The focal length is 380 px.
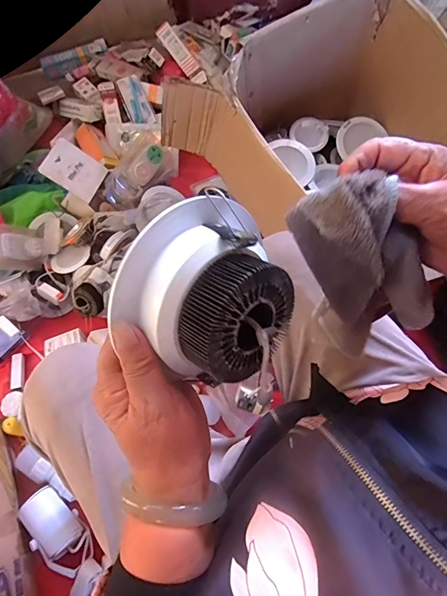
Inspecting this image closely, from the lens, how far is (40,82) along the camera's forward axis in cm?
130.9

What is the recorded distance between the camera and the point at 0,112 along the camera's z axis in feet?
3.068

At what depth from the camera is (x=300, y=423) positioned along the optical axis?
12.86 inches

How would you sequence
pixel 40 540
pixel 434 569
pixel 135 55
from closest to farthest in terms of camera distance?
pixel 434 569, pixel 40 540, pixel 135 55

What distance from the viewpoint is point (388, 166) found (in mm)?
254

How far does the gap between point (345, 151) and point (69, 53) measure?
3.273 ft

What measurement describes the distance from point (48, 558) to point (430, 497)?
727mm

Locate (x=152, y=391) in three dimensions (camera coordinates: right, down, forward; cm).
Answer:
(-4.2, 5.6, 22.7)

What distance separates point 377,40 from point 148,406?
1006mm

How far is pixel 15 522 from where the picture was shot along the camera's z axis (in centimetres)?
70.2

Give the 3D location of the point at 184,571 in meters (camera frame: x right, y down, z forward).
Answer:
(-0.024, 0.167, 0.232)

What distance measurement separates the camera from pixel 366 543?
0.191 metres

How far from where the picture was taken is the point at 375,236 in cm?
24.1

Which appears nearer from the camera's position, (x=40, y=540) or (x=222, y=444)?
(x=222, y=444)

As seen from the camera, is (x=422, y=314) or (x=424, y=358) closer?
(x=422, y=314)

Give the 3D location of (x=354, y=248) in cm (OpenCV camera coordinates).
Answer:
(8.1, -3.1, 23.6)

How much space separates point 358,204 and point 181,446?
0.184 meters

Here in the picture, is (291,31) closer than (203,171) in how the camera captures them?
Yes

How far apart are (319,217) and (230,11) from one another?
142.3 cm

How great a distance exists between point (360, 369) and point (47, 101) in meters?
1.236

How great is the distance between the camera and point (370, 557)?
0.607ft

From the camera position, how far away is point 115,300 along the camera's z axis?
0.724 ft

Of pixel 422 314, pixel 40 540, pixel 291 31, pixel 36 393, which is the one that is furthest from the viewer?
pixel 291 31
